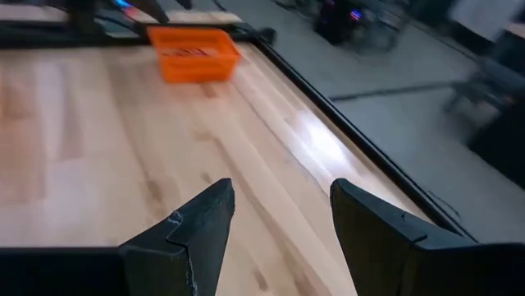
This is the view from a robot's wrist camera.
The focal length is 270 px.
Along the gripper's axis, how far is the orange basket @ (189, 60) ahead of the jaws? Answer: 15.2 in in the pointing direction.
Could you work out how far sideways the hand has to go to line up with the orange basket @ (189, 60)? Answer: Maybe 5.3 in left.
